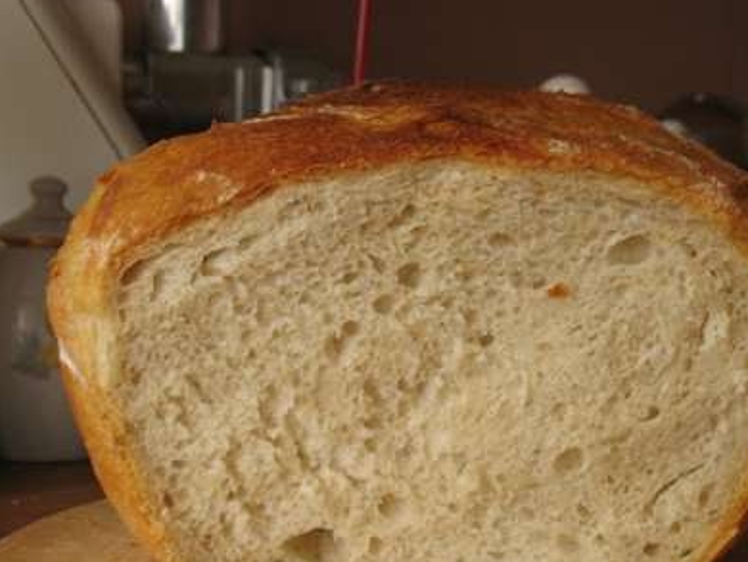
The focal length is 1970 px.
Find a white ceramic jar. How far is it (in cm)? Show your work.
Pixel: (6, 336)
Opposite edges: (8, 459), (33, 181)
Size in the image = √((33 - 8)² + (459 - 181)²) = 279 px
Actual size ≈ 13.4 cm
Depth = focal length · actual size / size in the image = 1970 · 13.4 / 279 = 94.6 cm
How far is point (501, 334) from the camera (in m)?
0.80
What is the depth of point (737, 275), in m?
0.79
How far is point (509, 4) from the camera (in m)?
1.46
